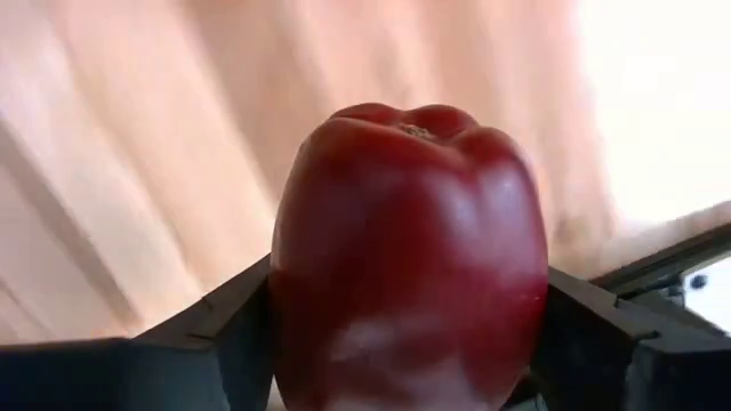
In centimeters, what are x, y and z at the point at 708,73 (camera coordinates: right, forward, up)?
(19.4, 21.1, 7.7)

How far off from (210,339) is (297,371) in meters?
0.024

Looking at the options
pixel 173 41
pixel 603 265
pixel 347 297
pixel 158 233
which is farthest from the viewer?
pixel 603 265

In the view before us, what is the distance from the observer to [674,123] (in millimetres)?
218

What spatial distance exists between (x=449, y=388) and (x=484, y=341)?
0.041 feet

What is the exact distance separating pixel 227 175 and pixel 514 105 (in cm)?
15.3

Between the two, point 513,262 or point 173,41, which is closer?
point 513,262

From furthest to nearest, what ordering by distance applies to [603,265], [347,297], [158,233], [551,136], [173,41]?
1. [603,265]
2. [551,136]
3. [158,233]
4. [173,41]
5. [347,297]

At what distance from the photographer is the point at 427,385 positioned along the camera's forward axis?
0.247 feet

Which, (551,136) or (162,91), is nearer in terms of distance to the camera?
(162,91)

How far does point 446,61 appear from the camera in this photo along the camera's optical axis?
7.17 inches

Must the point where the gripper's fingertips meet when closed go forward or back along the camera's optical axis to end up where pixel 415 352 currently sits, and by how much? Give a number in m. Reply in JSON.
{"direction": "back", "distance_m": 0.037}

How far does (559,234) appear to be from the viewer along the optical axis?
228 millimetres

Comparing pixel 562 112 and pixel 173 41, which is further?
pixel 562 112

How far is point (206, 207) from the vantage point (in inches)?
7.26

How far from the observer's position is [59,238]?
176 millimetres

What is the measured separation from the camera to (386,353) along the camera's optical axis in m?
0.072

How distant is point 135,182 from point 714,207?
34.7 cm

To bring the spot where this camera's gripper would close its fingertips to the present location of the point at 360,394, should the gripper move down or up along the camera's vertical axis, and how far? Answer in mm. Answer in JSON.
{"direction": "down", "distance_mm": 20}

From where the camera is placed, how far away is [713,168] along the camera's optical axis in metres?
0.233

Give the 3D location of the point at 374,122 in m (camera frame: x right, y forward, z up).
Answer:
(0.000, 0.082, 0.019)

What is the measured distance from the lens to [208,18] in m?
0.157

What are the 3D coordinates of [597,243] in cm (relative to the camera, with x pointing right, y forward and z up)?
(14.5, 23.6, -2.3)

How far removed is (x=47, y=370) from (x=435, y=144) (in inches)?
2.56

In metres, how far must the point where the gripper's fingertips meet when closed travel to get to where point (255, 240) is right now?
0.112

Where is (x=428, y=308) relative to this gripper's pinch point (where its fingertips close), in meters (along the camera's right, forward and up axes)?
(0.000, -0.040, 0.000)

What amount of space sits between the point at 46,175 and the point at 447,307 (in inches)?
7.57
